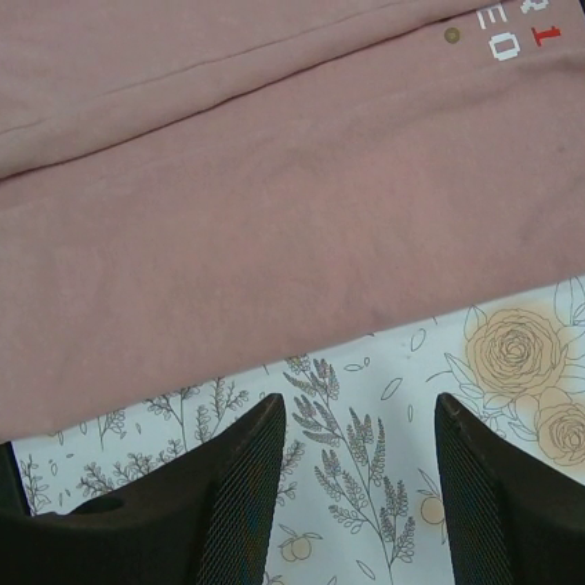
Q: What's the approach-axis offset to the pink cloth at x=422, y=175 from the fingertips?
A: 6 cm B: 21 cm C: 13 cm D: 9 cm
A: C: 13 cm
Q: Looking at the image, how far left or right of the fingertips is the pink cloth at x=422, y=175?
A: left: 3 cm B: right: 3 cm
A: B: right: 3 cm
